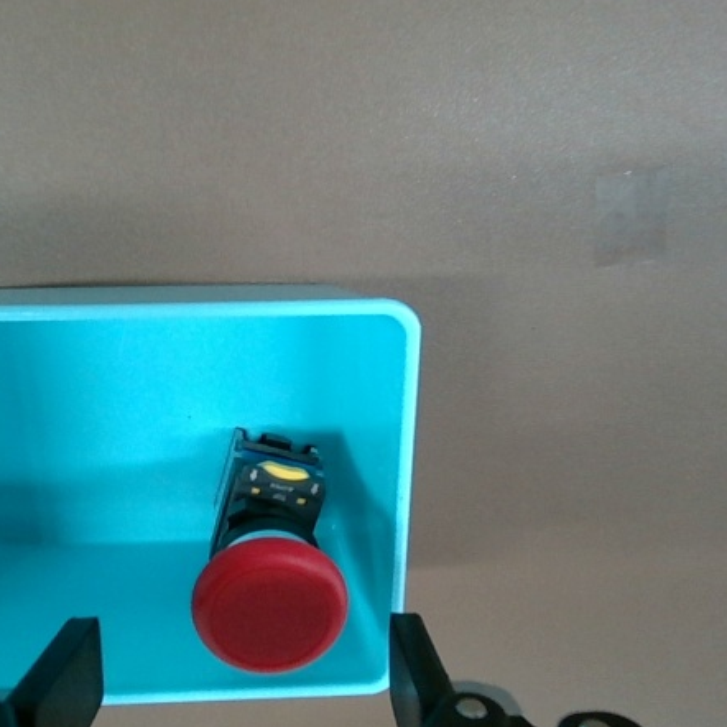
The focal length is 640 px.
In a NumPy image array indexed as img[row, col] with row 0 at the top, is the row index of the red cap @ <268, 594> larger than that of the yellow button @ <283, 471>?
yes
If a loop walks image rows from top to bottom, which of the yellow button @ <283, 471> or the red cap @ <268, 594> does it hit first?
the yellow button
